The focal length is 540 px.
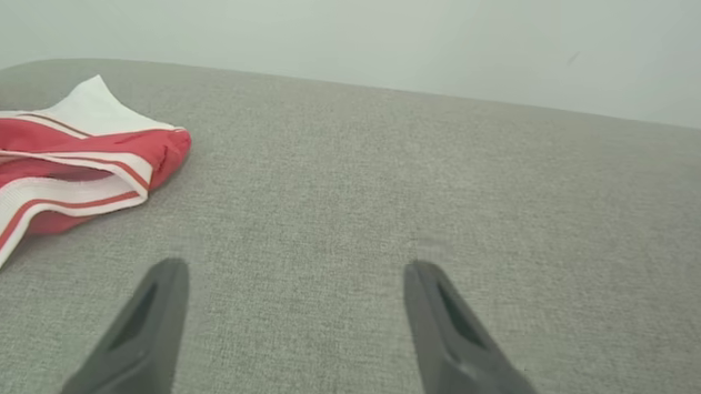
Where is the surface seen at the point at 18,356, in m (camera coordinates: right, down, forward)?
(-0.130, 0.062, 0.187)

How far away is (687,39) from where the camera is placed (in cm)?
64.6

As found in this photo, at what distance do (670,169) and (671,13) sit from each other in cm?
32.8

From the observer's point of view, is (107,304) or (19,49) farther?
(19,49)

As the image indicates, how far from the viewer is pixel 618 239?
299 millimetres

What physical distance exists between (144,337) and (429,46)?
0.612m

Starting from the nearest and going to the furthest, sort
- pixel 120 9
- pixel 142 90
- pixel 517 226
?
pixel 517 226 < pixel 142 90 < pixel 120 9

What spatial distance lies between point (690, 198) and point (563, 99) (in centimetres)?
34.4

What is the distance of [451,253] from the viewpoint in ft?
0.882

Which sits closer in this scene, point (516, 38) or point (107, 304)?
point (107, 304)

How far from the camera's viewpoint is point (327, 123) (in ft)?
1.240

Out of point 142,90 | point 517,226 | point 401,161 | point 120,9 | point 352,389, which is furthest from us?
point 120,9

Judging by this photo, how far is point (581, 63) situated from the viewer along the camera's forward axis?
658mm

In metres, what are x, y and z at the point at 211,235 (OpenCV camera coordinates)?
(-0.068, 0.019, 0.256)

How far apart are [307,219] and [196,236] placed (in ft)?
0.190

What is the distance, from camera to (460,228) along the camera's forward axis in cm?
28.7

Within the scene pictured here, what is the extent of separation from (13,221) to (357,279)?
6.18 inches

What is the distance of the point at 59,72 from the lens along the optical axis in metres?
0.446

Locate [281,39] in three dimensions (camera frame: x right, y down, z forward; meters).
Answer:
(-0.082, -0.183, 0.640)

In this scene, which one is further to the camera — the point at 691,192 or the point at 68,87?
the point at 68,87

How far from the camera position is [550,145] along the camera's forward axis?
0.394 m

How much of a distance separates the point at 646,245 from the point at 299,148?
0.199 metres

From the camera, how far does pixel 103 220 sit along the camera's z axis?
0.839 feet
